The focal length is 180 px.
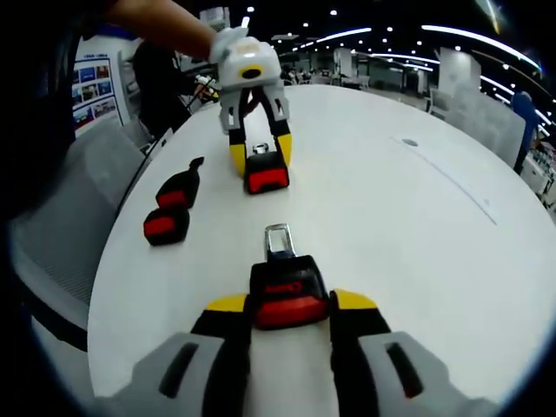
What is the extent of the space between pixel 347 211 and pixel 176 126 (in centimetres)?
120.0

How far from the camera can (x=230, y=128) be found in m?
0.219

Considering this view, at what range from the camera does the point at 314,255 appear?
15.6 centimetres

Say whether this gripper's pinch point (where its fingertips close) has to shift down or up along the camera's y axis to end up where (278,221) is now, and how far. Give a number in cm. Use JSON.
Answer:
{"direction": "up", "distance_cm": 5.4}

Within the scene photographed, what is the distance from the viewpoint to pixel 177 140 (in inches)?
18.92

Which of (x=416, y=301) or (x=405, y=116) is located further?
(x=405, y=116)

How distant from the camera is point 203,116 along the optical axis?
70.7 cm

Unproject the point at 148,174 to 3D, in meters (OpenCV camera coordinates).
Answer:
(-0.304, -0.088, 0.325)

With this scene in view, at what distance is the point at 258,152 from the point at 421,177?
27.8 centimetres

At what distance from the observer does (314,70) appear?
14.844ft

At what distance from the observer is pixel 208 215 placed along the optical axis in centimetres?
20.5

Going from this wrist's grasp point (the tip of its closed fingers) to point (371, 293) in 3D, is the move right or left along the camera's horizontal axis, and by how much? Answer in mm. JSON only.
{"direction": "right", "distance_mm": 65}

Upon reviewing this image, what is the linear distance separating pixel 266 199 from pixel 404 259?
0.164 metres

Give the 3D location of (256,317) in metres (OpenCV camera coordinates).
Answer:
(-0.017, 0.063, 0.098)

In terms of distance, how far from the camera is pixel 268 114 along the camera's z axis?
0.748ft

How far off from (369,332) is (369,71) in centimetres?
624.8

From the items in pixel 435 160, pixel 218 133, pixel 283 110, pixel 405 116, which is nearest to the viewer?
pixel 283 110

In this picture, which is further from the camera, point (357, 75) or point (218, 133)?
point (357, 75)

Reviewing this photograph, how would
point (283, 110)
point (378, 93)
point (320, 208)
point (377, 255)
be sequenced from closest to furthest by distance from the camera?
1. point (377, 255)
2. point (320, 208)
3. point (283, 110)
4. point (378, 93)

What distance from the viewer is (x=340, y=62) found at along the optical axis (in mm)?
3881

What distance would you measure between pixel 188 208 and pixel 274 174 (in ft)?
0.387

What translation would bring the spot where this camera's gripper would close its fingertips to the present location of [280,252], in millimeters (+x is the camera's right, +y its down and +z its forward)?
(-7, -29, 25)

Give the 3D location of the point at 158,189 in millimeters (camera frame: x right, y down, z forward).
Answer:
(-221, -41, 267)

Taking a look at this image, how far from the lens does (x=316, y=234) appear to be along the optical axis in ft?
0.564

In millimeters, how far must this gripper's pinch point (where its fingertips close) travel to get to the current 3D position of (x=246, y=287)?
37

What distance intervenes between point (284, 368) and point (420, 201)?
0.236 metres

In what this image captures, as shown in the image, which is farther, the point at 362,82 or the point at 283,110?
the point at 362,82
